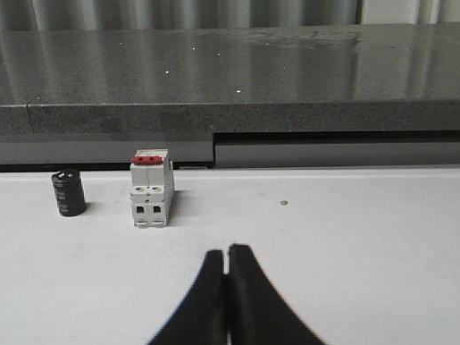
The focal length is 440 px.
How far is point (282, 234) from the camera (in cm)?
45.3
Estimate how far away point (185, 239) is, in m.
0.450
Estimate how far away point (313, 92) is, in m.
0.569
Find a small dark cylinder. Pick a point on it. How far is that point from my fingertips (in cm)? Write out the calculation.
Where the fingertips would meet: at (235, 282), depth ~ 11.7 cm
Small dark cylinder: at (67, 182), depth ~ 47.8 cm
Ahead = object depth - fingertip depth = 47.8 - 11.7 = 36.1 cm
Right of the fingertips ~ -17.3 cm
Down from the fingertips ~ -0.9 cm
Distance = sqrt(ahead**2 + right**2 + down**2) = sqrt(36.1**2 + (-17.3)**2 + (-0.9)**2) = 40.0 cm
